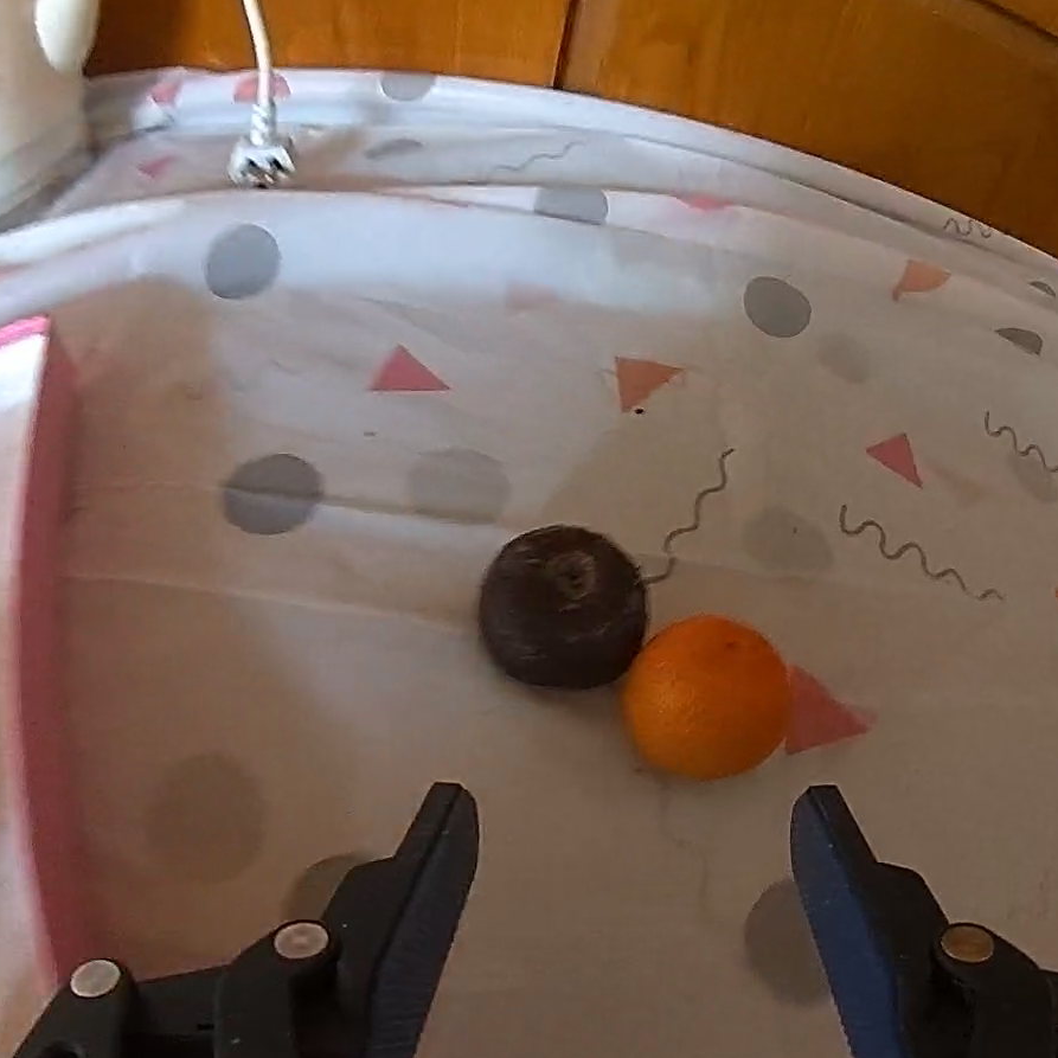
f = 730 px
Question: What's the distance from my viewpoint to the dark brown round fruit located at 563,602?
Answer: 0.170 m.

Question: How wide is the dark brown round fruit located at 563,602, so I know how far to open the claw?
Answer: 0.040 m.

